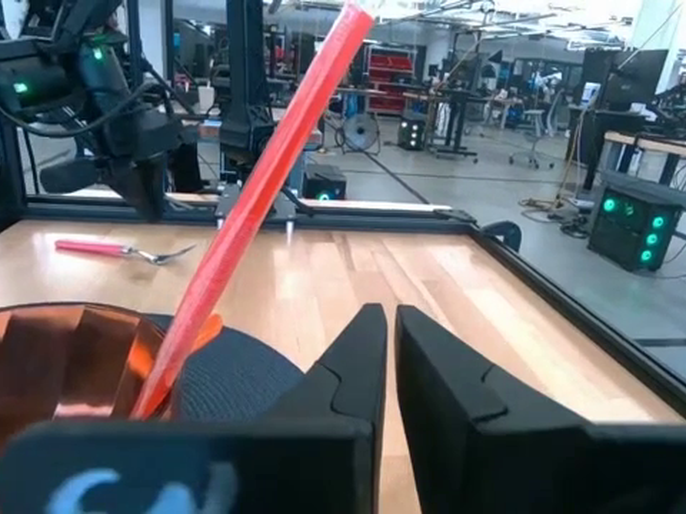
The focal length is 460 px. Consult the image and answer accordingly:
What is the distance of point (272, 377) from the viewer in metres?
0.394

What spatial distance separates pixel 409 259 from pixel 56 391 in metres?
0.572

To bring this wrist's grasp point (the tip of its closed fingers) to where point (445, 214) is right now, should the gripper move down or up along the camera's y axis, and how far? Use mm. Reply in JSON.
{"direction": "up", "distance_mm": 97}

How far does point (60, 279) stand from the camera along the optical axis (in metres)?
0.552

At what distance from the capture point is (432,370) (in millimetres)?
76

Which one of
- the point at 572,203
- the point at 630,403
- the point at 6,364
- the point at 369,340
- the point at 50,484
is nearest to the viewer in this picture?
the point at 50,484

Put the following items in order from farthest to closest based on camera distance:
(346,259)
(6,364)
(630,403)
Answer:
(346,259), (630,403), (6,364)

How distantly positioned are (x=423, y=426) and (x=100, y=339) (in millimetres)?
125

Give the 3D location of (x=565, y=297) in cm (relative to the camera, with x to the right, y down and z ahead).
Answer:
(27.6, 5.0, 57.0)

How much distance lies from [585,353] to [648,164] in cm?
371.4

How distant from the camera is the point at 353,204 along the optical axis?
865 millimetres

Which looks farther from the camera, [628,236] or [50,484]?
[628,236]

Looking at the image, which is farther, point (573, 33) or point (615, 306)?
point (573, 33)

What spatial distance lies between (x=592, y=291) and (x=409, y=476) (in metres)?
2.792

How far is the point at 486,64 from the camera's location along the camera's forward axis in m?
4.637

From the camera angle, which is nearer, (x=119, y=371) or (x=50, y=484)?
(x=50, y=484)

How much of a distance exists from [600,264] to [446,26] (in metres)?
2.781

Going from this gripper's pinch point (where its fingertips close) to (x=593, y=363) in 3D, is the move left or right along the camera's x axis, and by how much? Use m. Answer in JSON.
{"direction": "right", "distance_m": 0.239}

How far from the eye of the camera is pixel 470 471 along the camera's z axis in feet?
0.202

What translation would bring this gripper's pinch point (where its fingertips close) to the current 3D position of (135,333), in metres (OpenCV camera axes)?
(-0.082, 0.008, 0.050)

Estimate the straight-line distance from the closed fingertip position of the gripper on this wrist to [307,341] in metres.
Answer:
0.364

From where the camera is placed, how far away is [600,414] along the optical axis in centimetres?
38.0

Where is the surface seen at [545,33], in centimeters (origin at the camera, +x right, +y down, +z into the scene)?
(197.7, -218.5, 446.5)

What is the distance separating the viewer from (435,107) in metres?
4.635

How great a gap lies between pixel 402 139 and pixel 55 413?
482.5 cm

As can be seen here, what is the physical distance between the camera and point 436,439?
0.246 ft

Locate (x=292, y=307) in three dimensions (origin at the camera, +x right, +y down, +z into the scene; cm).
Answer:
(-5.8, 5.8, 52.7)
